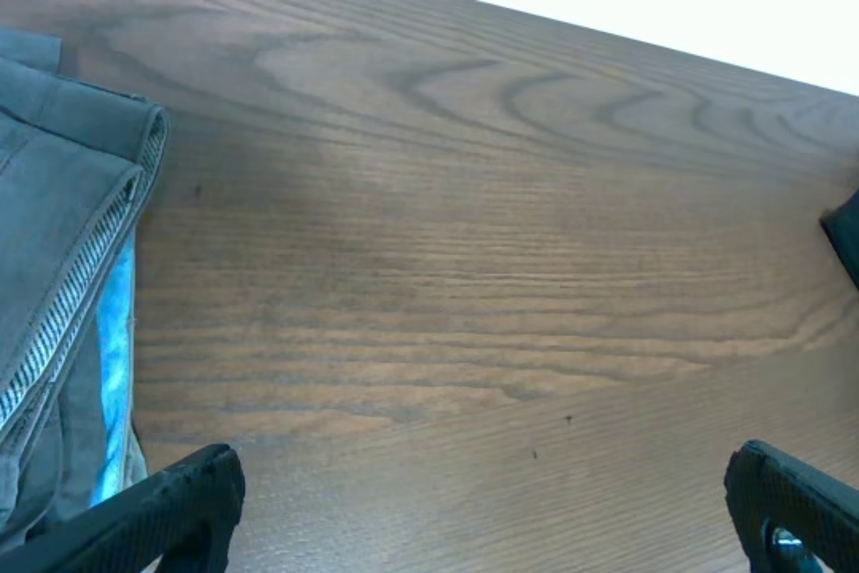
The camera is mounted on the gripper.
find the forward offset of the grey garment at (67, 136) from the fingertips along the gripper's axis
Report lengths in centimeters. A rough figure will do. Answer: 17 centimeters forward.
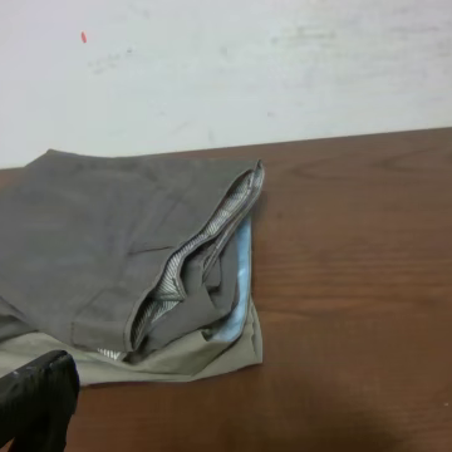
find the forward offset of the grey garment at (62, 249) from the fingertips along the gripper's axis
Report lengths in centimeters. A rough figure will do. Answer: 20 centimeters forward.
